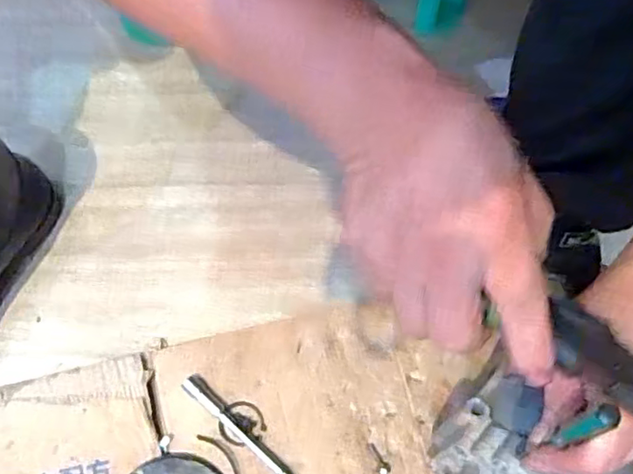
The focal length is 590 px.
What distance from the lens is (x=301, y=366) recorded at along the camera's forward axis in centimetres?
51.9

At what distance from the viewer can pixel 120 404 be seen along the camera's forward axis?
0.491m

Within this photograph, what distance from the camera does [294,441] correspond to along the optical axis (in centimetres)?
49.4

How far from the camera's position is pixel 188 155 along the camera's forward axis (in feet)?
1.990

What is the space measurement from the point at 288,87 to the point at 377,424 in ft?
1.088

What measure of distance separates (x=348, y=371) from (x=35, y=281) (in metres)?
0.304

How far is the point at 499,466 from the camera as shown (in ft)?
1.247

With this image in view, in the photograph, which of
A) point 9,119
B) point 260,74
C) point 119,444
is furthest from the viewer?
point 9,119

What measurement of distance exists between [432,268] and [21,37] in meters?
0.576

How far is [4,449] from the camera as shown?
0.472 metres

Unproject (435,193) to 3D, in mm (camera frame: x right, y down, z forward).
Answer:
(52, -17, 265)

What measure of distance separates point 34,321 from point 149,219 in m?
0.143

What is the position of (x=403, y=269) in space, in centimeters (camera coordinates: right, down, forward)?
(4.0, 1.6, 27.6)

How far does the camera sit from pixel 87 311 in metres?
0.539

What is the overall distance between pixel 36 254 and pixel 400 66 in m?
0.428

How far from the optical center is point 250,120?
0.620m

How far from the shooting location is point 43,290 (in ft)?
1.783

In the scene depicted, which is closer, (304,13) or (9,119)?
(304,13)

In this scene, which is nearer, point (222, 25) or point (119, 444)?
point (222, 25)

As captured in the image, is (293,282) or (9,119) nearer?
(293,282)

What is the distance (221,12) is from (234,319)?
0.318 metres

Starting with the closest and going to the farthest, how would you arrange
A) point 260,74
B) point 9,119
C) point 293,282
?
point 260,74 → point 293,282 → point 9,119

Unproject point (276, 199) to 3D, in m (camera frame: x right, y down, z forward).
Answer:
(-0.039, -0.033, 0.591)
